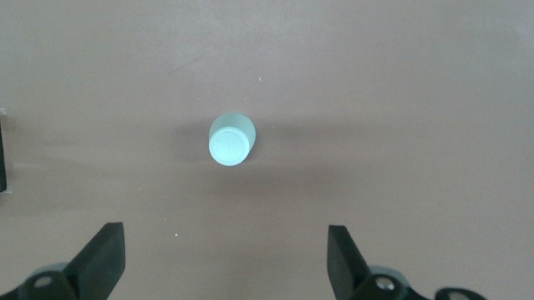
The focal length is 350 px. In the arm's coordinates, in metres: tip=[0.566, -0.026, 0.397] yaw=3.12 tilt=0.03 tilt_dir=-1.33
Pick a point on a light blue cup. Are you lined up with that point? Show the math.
Light blue cup: at (233, 130)
Going straight down, the gripper lands at: (244, 128)
Error right in the picture ≈ -0.015 m
Error up in the picture ≈ 0.000 m
Picture right, in the arm's axes = (cos(yaw), sin(yaw)) = (cos(3.12), sin(3.12)) = (-1.000, 0.022)
Picture up, in the arm's axes = (-sin(yaw), cos(yaw)) = (-0.022, -1.000)
Move = error right × picture right + error up × picture up = -0.015 × (-1.000, 0.022) + 0.000 × (-0.022, -1.000) = (0.015, 0.000) m
Target = tip + move = (0.566, -0.026) + (0.015, 0.000) = (0.581, -0.026) m
Length of the move = √(0.015² + 0.000²) = 0.015 m
Lined up (within 0.02 m)? 0.015 < 0.02, so yes
